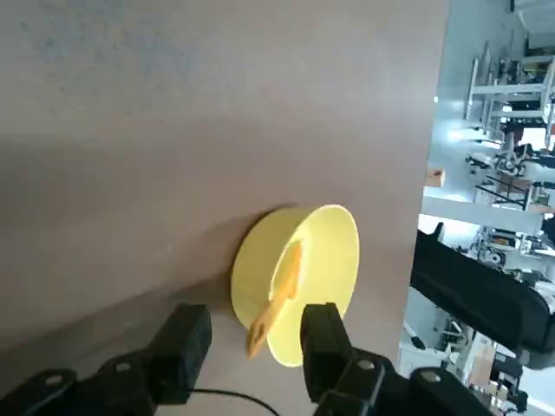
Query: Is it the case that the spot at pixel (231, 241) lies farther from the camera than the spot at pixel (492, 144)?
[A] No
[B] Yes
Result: [A]
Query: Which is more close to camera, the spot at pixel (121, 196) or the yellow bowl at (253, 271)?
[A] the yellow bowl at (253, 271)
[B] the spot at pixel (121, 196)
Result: [B]
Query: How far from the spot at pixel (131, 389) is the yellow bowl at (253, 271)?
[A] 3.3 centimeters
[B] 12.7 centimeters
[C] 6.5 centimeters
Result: [B]
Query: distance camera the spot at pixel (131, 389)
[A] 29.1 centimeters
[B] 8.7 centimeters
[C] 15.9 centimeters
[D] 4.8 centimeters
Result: [B]
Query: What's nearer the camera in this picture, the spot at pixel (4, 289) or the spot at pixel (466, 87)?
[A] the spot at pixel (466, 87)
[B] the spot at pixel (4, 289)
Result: [B]
